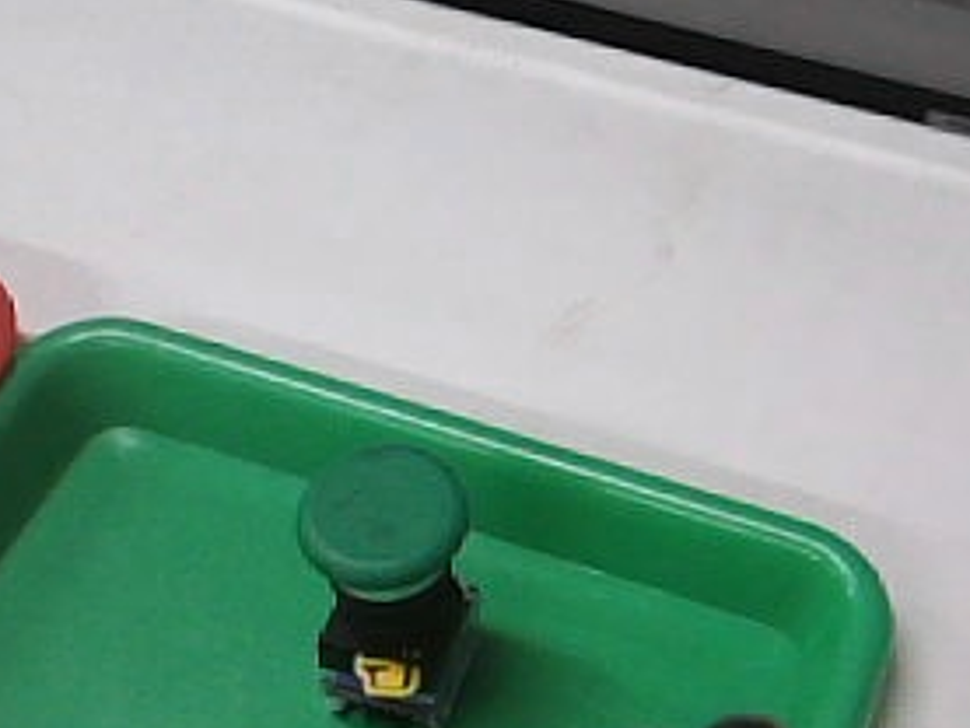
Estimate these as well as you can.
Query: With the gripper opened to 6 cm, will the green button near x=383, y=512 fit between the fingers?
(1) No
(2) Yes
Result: (2)
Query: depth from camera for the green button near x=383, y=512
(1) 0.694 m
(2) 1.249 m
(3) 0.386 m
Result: (3)
